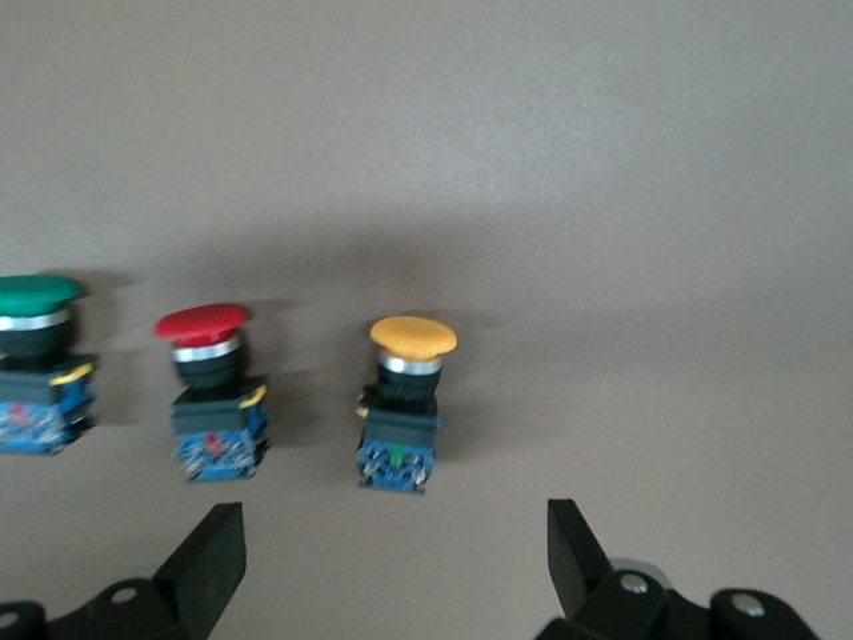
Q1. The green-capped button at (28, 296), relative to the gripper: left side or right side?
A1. left

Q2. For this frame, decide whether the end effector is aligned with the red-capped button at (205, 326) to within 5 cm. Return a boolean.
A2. false

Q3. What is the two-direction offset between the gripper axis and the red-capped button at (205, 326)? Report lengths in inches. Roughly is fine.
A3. left: 3 in, then up: 2 in

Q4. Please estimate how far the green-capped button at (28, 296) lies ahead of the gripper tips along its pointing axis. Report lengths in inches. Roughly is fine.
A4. 3 in

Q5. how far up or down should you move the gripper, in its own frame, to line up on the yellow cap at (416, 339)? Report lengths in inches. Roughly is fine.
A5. up: 2 in

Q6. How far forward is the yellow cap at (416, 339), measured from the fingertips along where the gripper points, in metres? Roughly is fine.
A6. 0.07 m

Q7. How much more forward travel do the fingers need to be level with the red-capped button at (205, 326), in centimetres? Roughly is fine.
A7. 7 cm

